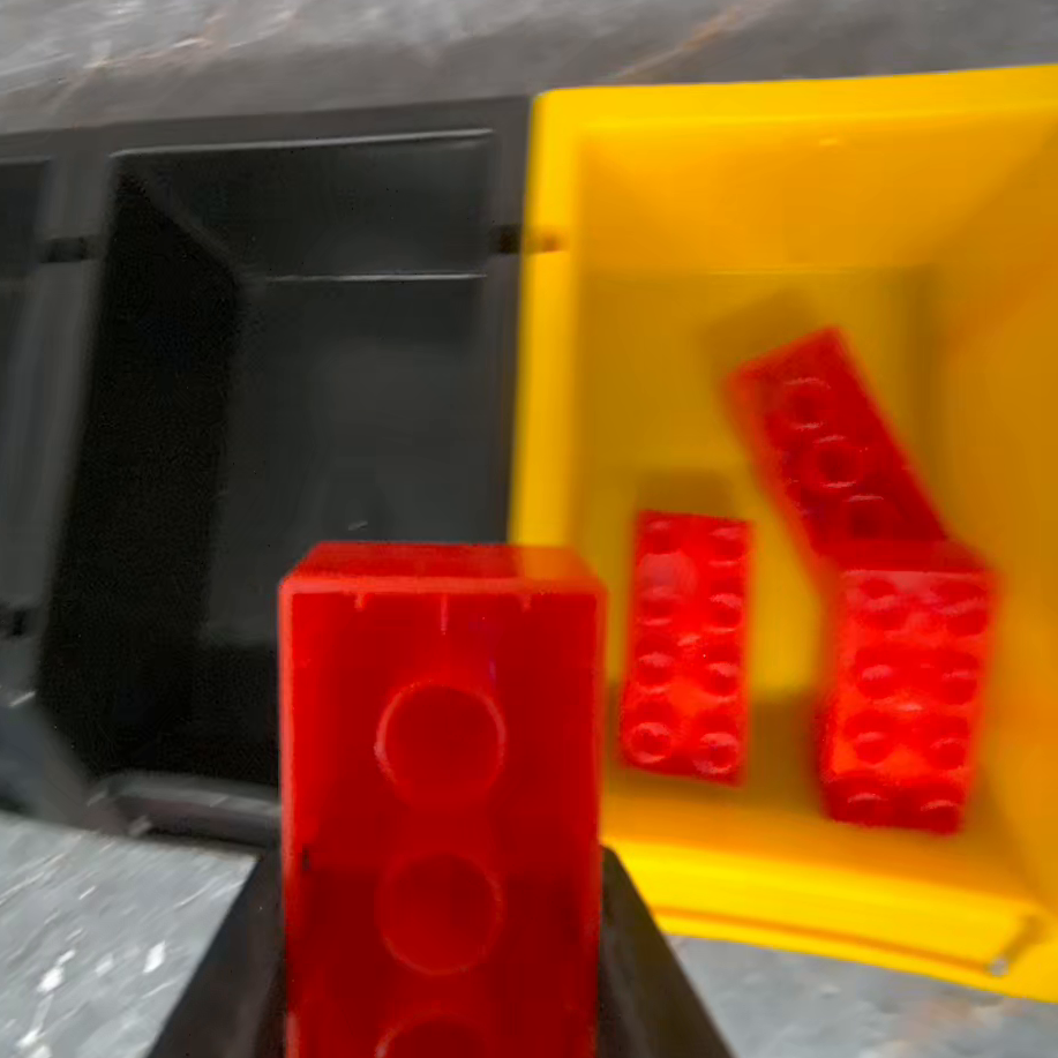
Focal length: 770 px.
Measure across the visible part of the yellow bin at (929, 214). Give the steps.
Physical span ≈ 18.3 cm
Edges: (800, 82), (906, 970)
Span in the image = sqrt((906 - 800)^2 + (970 - 82)^2) = 894 px
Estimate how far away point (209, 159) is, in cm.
20.1
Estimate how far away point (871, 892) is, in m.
0.166
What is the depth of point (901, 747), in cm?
18.0
